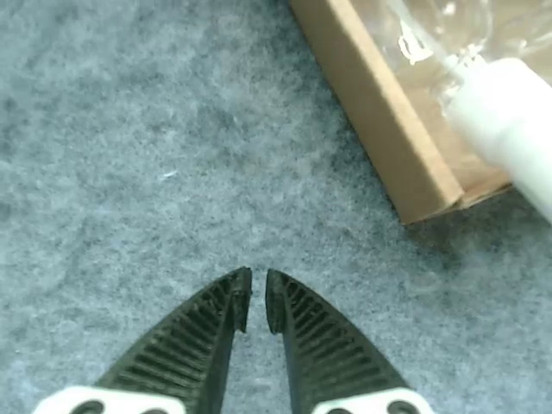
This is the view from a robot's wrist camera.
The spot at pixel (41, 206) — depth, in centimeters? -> Approximately 14.2 cm.
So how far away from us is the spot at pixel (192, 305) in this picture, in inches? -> About 4.1 in.
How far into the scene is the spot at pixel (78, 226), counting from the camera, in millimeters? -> Its depth is about 141 mm.
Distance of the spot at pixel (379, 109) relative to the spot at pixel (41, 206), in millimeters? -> My estimate is 123 mm.
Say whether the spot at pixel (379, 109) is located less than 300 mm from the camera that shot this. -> yep
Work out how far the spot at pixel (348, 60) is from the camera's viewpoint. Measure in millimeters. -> The camera is 117 mm from the spot at pixel (348, 60).
